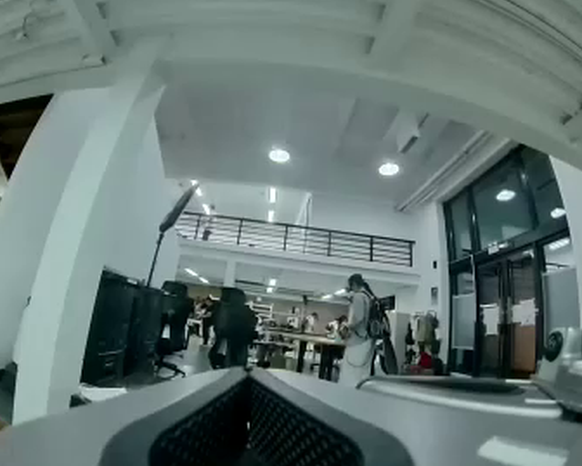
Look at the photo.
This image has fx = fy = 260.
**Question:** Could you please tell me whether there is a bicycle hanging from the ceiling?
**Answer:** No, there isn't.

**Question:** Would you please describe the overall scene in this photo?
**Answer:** This is a wide-angle view of a spacious, high-ceilinged indoor workspace with pale walls and an upper level behind a dark railing. A person stands near the middle, with tables and more people farther back. Tall dark-framed glass doors are on the right, and a dark, mesh-like object is in the foreground.

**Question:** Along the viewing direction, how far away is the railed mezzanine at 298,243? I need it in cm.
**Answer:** 716

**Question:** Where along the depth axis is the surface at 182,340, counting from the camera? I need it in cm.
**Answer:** 266

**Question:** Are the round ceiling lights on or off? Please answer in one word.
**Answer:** On

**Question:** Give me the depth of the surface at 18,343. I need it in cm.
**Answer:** 107

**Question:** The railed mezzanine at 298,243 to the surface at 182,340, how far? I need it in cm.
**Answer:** 482

